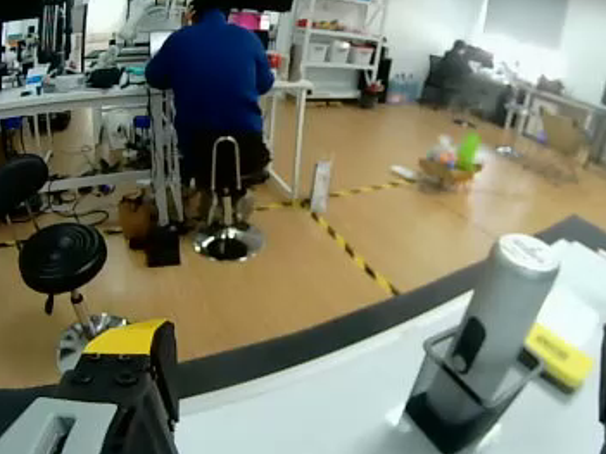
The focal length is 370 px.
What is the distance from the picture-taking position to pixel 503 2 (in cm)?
416.0

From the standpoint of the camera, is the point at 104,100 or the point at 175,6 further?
the point at 175,6

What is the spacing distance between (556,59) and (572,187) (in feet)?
7.482

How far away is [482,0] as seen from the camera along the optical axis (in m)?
4.581

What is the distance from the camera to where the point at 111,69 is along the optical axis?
1.490 metres

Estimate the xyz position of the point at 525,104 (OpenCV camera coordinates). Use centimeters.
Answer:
(289.3, -158.2, 395.9)

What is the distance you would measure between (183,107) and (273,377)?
1.299 m

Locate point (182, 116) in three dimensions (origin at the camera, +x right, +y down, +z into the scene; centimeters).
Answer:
(-51.9, -43.0, 141.7)

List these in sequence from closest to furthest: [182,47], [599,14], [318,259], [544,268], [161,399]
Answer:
[161,399]
[544,268]
[182,47]
[318,259]
[599,14]

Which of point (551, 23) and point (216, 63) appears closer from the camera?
point (216, 63)

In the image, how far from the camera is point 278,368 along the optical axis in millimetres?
356

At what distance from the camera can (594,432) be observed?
24.7 centimetres

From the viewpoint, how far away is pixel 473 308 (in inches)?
8.87

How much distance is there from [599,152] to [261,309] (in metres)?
4.551

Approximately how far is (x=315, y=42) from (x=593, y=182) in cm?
383.2

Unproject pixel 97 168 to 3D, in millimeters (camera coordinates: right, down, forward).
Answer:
(-1615, -368, 2486)

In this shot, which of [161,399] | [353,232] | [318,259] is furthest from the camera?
[353,232]

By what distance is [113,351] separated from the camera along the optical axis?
97 millimetres

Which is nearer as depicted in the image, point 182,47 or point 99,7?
point 182,47

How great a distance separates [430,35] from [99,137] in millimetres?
4743

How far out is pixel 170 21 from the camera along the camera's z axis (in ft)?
7.776

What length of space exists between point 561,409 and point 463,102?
18.185 ft

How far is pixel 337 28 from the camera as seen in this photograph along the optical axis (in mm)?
4223
